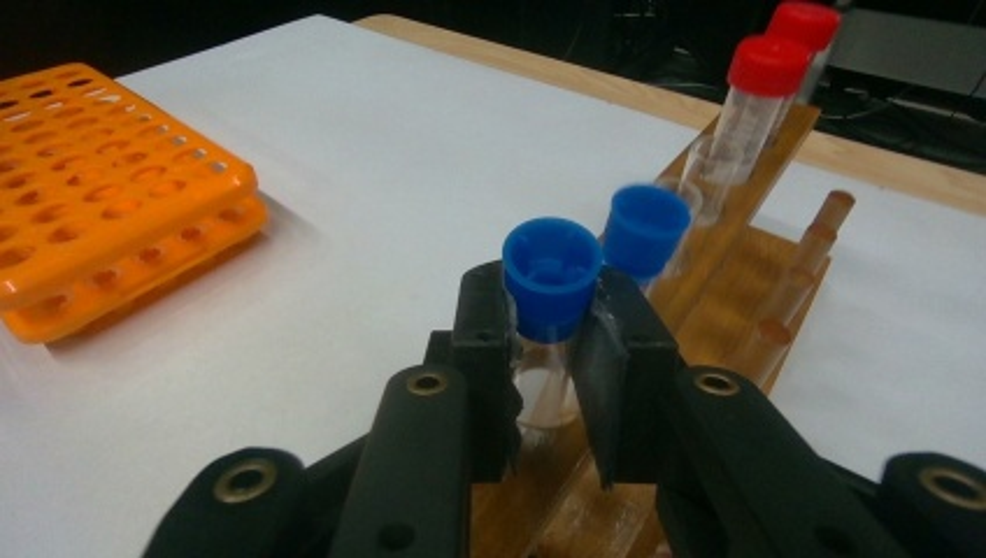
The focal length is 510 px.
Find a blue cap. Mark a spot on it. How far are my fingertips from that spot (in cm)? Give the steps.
Where the fingertips would meet: pixel (532, 307), depth ≈ 11.2 cm
Blue cap: pixel (647, 222), depth ≈ 8.9 cm
Ahead = object depth - fingertip depth = 8.9 - 11.2 = -2.3 cm
Right of the fingertips ≈ 1.9 cm
Down from the fingertips ≈ -1.6 cm
Distance = sqrt(ahead^2 + right^2 + down^2) = sqrt((-2.3)^2 + 1.9^2 + (-1.6)^2) = 3.4 cm
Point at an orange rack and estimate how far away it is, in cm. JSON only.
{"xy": [131, 201], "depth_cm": 24.5}
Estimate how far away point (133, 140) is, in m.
0.288
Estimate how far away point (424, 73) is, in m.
0.472
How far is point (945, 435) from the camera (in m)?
0.200
